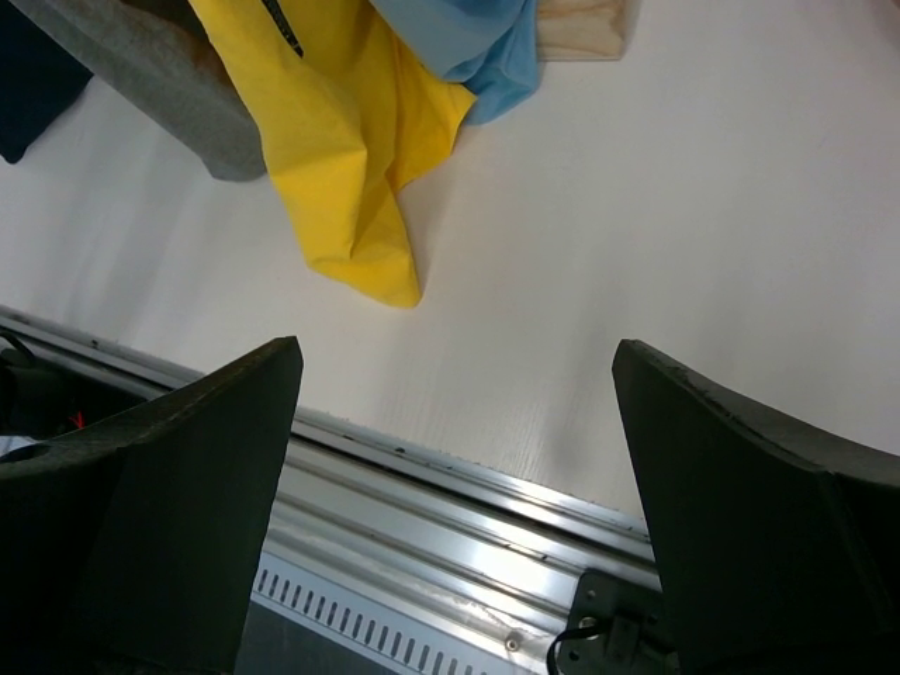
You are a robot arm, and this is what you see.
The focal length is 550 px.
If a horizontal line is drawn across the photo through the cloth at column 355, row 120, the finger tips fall below it.
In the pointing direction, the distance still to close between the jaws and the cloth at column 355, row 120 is 22 centimeters.
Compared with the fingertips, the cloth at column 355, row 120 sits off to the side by 5 centimeters to the left.
